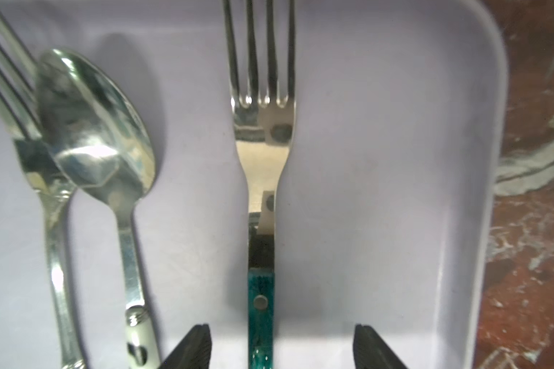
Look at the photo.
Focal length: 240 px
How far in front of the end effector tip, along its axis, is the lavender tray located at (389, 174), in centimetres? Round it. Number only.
3
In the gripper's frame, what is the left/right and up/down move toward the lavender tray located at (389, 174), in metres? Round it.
right by 0.05; up by 0.05
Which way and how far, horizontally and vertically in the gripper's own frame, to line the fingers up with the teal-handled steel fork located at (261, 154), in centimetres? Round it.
left by 1; up by 6
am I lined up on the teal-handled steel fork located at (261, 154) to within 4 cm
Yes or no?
no
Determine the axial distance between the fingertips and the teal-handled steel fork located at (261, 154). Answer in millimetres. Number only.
35
